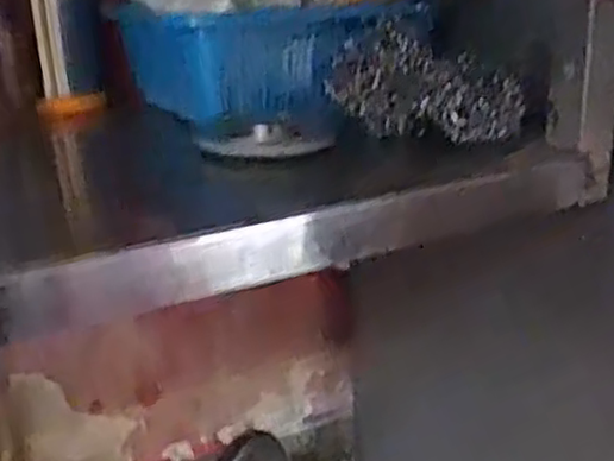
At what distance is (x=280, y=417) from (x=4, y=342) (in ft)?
0.908

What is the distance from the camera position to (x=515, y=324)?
0.550m

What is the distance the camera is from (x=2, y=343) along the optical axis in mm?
651

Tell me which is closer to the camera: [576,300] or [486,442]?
[576,300]

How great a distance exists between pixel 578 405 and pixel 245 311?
1.082 feet

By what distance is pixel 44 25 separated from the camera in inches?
21.84

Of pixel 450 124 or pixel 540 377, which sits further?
pixel 540 377

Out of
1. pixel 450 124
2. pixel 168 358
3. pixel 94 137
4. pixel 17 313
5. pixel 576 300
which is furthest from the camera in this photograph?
pixel 168 358

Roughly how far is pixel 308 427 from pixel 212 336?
6.10 inches

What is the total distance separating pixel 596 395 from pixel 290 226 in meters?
0.311

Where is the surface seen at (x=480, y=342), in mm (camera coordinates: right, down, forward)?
(128, 83, 590)

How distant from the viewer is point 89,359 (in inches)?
27.29

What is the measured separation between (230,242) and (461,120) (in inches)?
13.03

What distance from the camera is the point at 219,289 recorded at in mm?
724

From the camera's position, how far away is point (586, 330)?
495 mm

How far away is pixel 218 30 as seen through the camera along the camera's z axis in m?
0.463

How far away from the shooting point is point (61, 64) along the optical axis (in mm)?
565

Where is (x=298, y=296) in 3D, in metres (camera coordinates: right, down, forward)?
(-0.008, 0.062, 0.759)

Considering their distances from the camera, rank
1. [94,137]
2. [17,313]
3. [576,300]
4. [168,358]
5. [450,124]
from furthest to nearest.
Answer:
[168,358] > [17,313] > [94,137] > [576,300] > [450,124]

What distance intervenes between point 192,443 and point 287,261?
0.647 ft

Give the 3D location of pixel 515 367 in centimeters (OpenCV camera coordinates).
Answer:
(14.6, 9.6, 56.0)

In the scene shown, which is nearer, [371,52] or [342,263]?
[371,52]

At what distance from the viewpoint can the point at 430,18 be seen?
44.0 cm
